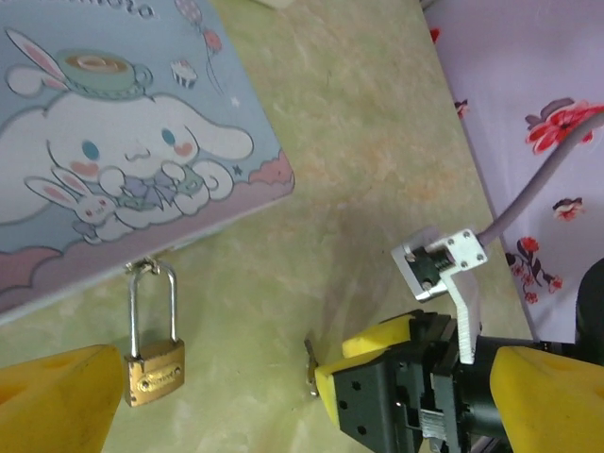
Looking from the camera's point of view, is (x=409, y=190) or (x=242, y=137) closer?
(x=242, y=137)

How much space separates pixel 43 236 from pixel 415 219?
1.302 ft

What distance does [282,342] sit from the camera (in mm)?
266

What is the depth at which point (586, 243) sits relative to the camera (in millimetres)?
595

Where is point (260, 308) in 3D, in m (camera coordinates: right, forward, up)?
(-0.029, 0.263, -0.058)

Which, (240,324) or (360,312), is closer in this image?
(240,324)

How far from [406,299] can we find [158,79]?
0.311 meters

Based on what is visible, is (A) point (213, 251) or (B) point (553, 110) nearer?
(A) point (213, 251)

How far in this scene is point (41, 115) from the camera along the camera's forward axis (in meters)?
0.134

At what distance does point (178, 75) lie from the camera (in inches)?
7.17

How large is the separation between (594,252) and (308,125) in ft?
1.746

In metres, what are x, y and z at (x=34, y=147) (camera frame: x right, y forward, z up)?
(-0.094, 0.129, 0.028)

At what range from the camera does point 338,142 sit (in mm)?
390

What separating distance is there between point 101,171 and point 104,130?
0.018 m

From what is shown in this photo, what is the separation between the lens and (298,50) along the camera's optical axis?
0.393 meters

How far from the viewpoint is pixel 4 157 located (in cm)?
12.3

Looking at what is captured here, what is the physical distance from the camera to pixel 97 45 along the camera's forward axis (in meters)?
0.157

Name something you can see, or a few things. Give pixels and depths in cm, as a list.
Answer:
- small brass padlock (154,366): 18.5 cm
